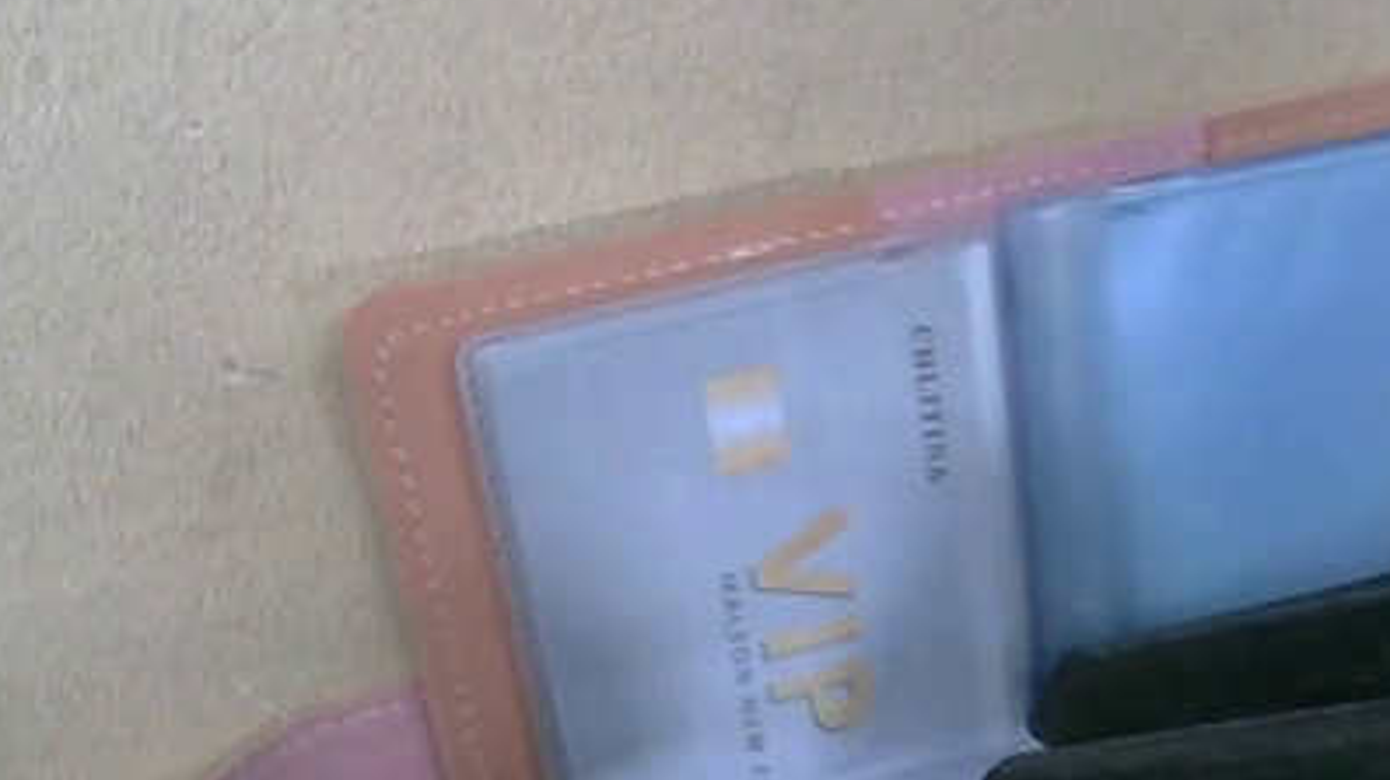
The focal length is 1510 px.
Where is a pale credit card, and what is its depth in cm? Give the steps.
Pixel: (737, 624)
Endpoints: (537, 711), (1025, 616)
Apparent size = √((1025 - 537)² + (711 - 616)²) = 497 px
True size ≈ 6.2 cm
Depth = focal length · true size / apparent size = 1510 · 6.2 / 497 = 18.8 cm
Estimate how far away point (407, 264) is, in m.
0.155
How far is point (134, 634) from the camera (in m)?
0.158
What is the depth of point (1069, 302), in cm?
17.5
